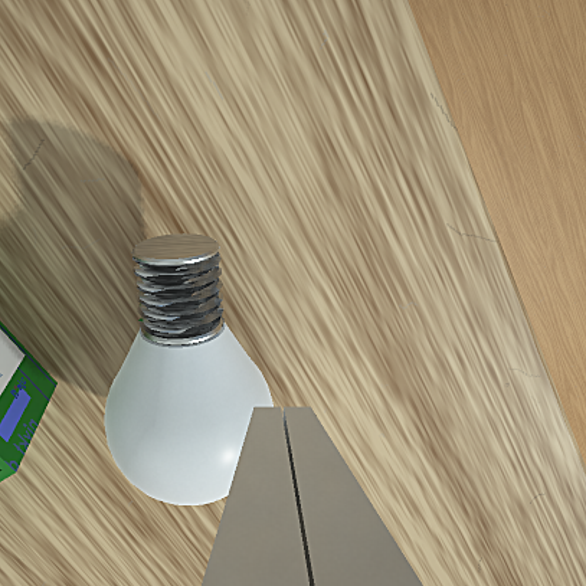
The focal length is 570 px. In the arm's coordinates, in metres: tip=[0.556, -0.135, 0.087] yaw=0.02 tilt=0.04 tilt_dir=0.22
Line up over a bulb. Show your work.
Bulb: at (182, 379)
Where the gripper would land: (254, 295)
Error right in the picture ≈ -0.023 m
Error up in the picture ≈ -0.007 m
Picture right, in the arm's axes = (cos(yaw), sin(yaw)) = (cos(0.02), sin(0.02)) = (1.000, 0.020)
Picture up, in the arm's axes = (-sin(yaw), cos(yaw)) = (-0.020, 1.000)
Move = error right * picture right + error up * picture up = -0.023 * (1.000, 0.020) + (-0.007) * (-0.020, 1.000) = (-0.023, -0.007) m
Goal = tip + move = (0.556, -0.135) + (-0.023, -0.007) = (0.533, -0.142) m
Distance to move = sqrt((-0.023)^2 + (-0.007)^2) = 0.024 m
Lined up before the move (within 0.02 m)? 0.024 >= 0.02, so no
